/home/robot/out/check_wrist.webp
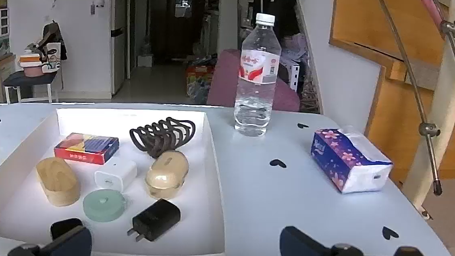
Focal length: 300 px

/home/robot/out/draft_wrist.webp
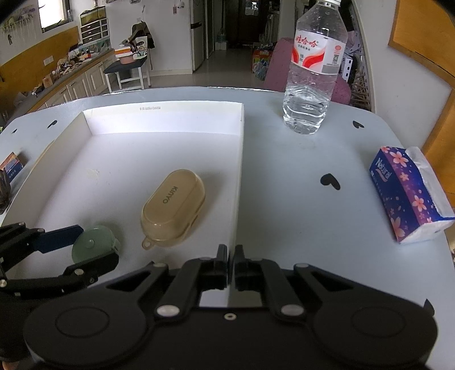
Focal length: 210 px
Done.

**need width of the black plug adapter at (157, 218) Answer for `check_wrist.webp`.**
3.3 cm

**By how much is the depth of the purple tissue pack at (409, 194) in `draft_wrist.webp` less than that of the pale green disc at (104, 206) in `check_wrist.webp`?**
16.2 cm

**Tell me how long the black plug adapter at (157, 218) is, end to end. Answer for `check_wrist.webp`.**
5.2 cm

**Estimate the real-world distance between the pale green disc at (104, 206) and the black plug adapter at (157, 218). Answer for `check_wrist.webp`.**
7.0 cm

